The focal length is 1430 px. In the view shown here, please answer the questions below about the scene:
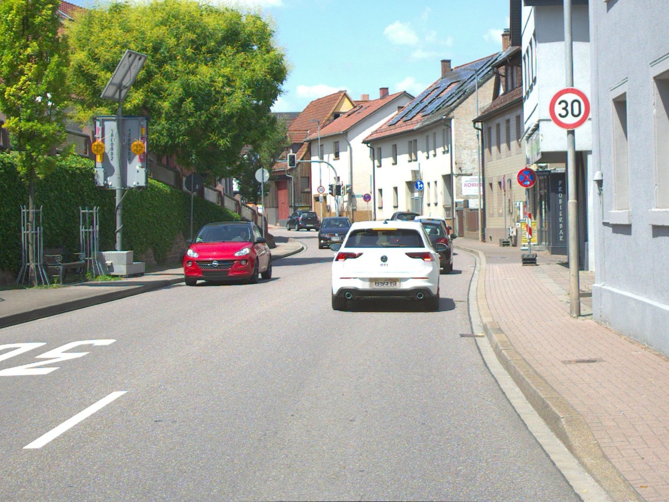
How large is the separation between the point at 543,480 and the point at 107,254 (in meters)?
27.8

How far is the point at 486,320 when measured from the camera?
20843 millimetres

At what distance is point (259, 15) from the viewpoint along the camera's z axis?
47.8 meters

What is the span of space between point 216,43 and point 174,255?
699cm

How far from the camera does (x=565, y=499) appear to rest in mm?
8017

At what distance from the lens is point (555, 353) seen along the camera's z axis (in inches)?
577

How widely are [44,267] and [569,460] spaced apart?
2483 centimetres

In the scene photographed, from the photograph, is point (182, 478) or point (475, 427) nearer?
point (182, 478)

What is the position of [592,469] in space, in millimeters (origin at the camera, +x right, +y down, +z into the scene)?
(1612, 1356, 8939)

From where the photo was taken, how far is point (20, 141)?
3277 centimetres

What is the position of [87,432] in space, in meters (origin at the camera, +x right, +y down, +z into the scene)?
(-1.80, 1.31, 10.44)

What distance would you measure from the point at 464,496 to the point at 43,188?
25435mm

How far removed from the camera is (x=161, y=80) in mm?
45337

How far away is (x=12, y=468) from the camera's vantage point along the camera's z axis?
8.94m

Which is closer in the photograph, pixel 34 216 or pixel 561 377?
pixel 561 377

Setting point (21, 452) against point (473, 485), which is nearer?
point (473, 485)

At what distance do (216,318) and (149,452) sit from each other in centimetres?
1232

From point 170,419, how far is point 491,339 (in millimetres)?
7555

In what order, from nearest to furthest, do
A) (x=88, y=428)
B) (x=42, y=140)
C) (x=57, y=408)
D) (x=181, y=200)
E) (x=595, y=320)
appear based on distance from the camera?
1. (x=88, y=428)
2. (x=57, y=408)
3. (x=595, y=320)
4. (x=42, y=140)
5. (x=181, y=200)

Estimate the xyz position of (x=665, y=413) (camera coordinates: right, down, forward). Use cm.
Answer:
(236, 115, 1018)

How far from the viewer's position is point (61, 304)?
81.3ft

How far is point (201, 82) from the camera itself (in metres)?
44.5

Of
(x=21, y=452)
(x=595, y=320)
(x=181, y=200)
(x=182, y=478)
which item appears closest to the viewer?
(x=182, y=478)
